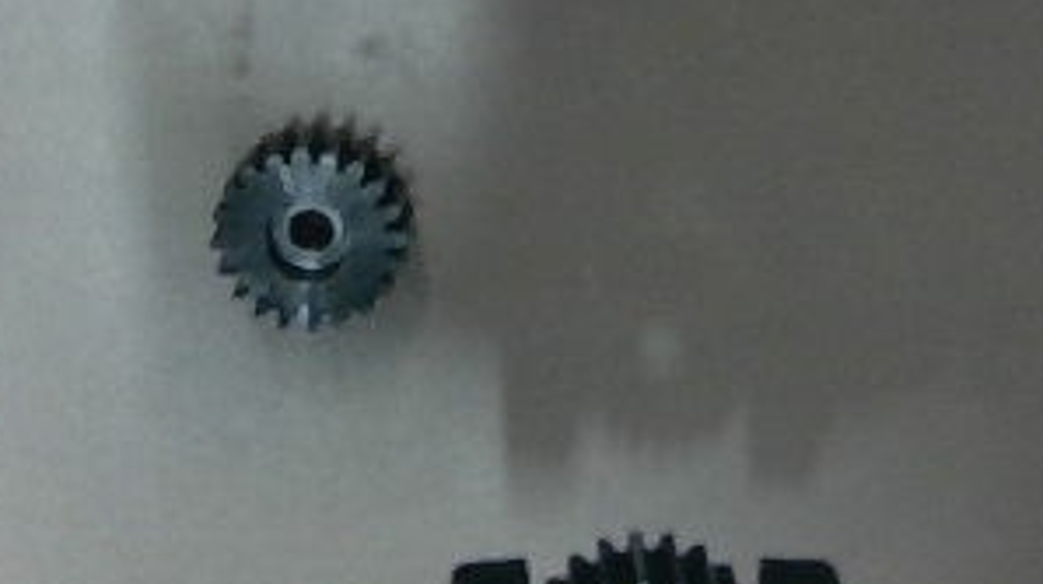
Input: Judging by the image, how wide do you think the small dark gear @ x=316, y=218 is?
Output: 0.8 inches.
